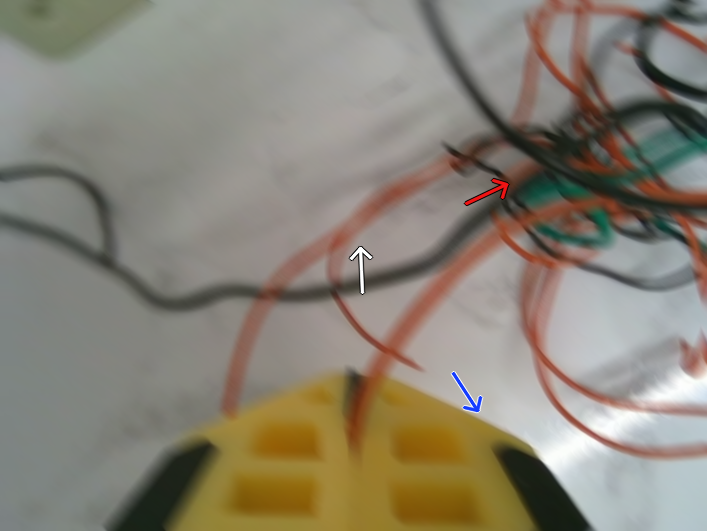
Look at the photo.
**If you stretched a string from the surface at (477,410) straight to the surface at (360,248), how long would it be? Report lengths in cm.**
I get 6.6 centimetres.

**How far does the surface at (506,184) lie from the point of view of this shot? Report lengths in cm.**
14.1 centimetres or so.

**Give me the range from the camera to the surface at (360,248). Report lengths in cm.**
It's about 14.6 centimetres away.

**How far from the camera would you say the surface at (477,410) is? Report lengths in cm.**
Its depth is about 14.1 centimetres.

